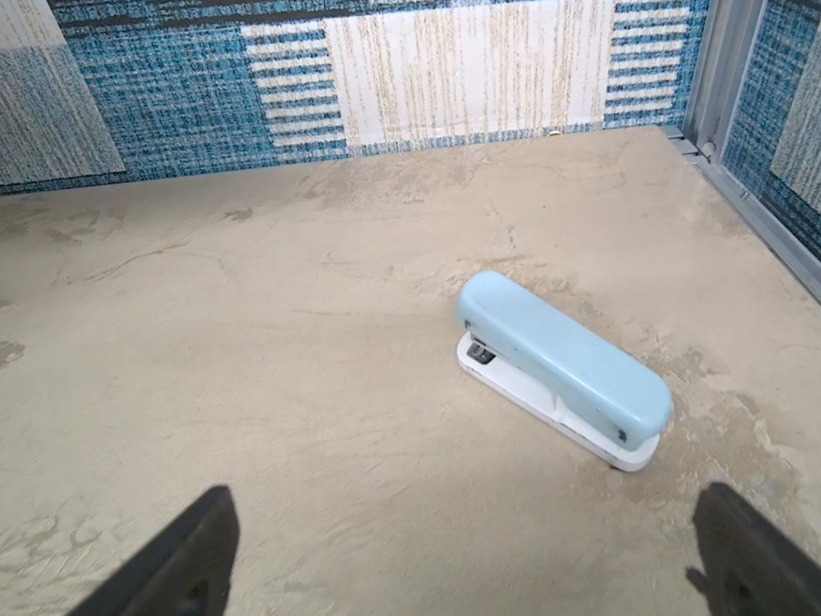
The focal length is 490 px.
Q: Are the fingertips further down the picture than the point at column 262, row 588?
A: no
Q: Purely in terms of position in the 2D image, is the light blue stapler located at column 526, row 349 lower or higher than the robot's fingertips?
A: higher
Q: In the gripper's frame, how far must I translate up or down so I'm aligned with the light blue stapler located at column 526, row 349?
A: 2in down
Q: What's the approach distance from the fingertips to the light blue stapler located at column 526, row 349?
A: about 4in
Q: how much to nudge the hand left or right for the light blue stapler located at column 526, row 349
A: 1in to the right
